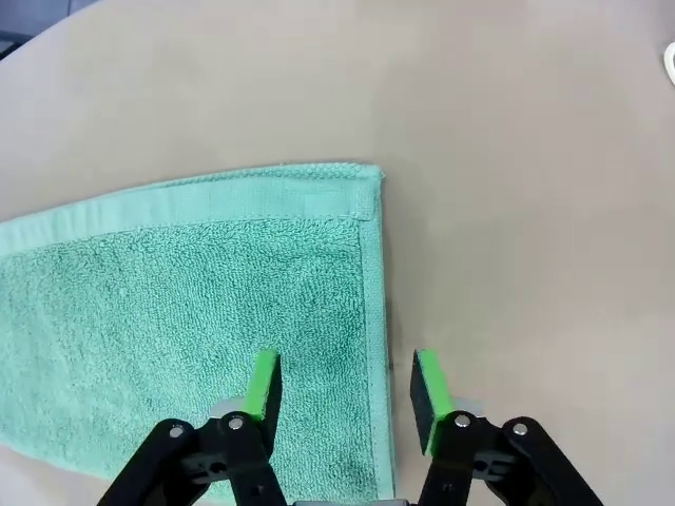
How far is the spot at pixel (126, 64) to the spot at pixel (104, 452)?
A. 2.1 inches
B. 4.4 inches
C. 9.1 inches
C. 9.1 inches
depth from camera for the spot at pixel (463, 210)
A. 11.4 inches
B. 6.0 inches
B. 6.0 inches
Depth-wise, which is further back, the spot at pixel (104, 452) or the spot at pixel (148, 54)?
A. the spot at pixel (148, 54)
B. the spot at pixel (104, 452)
B. the spot at pixel (104, 452)
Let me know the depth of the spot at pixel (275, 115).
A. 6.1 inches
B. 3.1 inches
A. 6.1 inches
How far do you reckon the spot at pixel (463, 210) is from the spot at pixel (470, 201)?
0.2 inches
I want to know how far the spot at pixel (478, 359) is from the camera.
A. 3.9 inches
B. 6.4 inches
B. 6.4 inches
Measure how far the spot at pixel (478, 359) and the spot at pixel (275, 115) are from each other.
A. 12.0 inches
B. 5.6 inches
B. 5.6 inches
